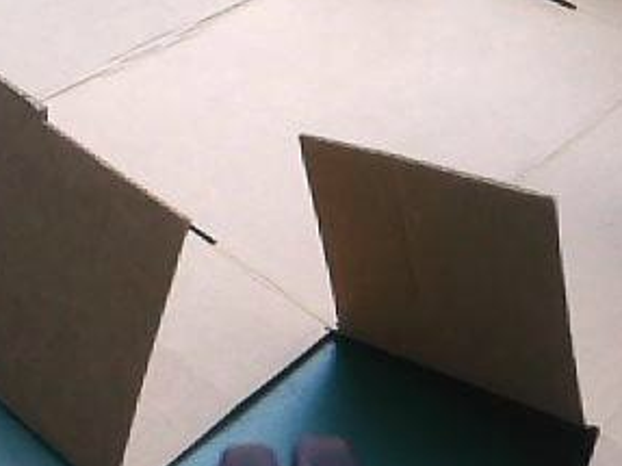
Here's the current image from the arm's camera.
Of the point at (x=92, y=389) and the point at (x=274, y=382), the one sitting further away is the point at (x=274, y=382).
The point at (x=72, y=122) sits deeper in the scene than the point at (x=384, y=441), by 11 centimeters.
In the real scene, the point at (x=72, y=122) and the point at (x=384, y=441) are separated by 21 centimeters, point to point.
The point at (x=92, y=389) and the point at (x=521, y=341) sit about 13 centimeters from each other.
The distance from the camera to the point at (x=471, y=107) is 50 centimeters.
In this image, the depth of the point at (x=575, y=87) is roughly 52 centimeters.
The point at (x=521, y=341) sits 34 centimeters from the camera.
